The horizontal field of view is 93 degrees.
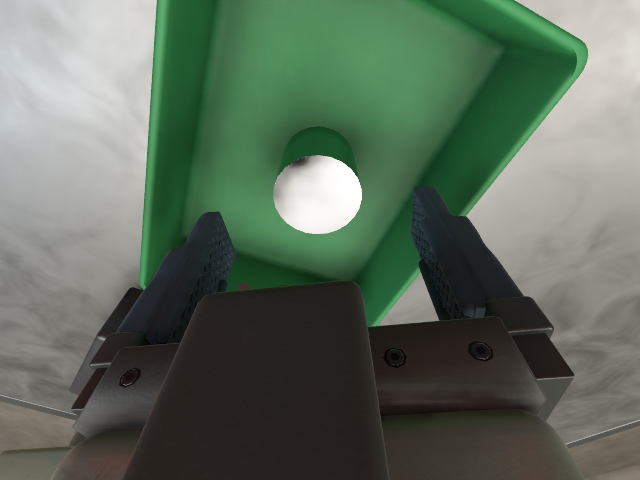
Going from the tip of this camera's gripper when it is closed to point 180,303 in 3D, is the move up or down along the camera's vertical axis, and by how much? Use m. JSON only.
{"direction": "down", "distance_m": 0.031}

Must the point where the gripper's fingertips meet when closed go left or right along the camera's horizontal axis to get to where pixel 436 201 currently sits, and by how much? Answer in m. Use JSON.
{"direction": "right", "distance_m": 0.051}

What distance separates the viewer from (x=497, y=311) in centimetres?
8.1

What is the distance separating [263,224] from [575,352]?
0.400m

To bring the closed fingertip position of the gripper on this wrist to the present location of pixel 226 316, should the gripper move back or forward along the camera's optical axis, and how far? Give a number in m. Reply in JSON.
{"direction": "back", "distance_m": 0.105}

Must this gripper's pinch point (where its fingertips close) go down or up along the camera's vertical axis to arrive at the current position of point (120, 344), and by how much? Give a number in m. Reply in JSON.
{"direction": "down", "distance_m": 0.040}

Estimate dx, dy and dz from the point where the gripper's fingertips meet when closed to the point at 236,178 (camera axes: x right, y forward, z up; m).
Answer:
(-0.061, 0.071, 0.037)

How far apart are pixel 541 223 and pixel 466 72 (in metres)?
0.149

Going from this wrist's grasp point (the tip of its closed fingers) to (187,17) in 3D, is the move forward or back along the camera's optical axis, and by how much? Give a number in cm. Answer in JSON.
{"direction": "back", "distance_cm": 2.3}

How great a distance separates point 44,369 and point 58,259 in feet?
0.718

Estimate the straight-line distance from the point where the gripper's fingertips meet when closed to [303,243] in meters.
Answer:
0.108

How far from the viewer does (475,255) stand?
0.101 m

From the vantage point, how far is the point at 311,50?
18.0cm

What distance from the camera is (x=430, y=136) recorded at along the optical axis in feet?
0.687

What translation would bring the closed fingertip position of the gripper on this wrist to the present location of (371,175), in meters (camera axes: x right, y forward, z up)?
(0.039, 0.069, 0.039)

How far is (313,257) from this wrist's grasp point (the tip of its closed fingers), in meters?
0.119

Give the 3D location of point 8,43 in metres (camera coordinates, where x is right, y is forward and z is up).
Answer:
(-0.186, 0.183, 0.117)

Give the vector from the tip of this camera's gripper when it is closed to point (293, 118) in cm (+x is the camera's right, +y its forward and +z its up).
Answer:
(-1.6, 4.5, 7.2)

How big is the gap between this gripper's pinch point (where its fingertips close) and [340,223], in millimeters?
35

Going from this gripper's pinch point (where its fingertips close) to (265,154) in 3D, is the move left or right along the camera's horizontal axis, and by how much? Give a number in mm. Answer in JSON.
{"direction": "left", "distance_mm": 38}
